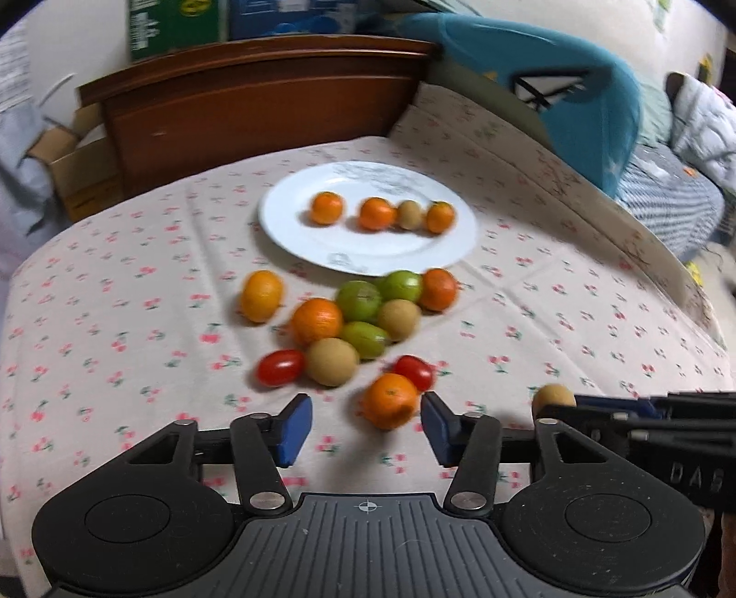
How far from the orange fruit at pixel (x=389, y=400) is the white plate at pixel (x=368, y=249)? No need to be exact.
Answer: approximately 15cm
Say the depth of the orange fruit at pixel (x=389, y=400). No need to be exact.
Answer: approximately 17cm
Is the distance from the camera to the white plate at pixel (x=368, y=249) smaller than the distance from the camera to the spot at pixel (x=309, y=30)?
Answer: yes
Find the depth of the spot at pixel (x=194, y=126). No need to be exact.
Answer: approximately 34cm
Next, the distance between the spot at pixel (x=482, y=45) and the spot at pixel (x=359, y=133). No need to be exact.
Answer: approximately 22cm
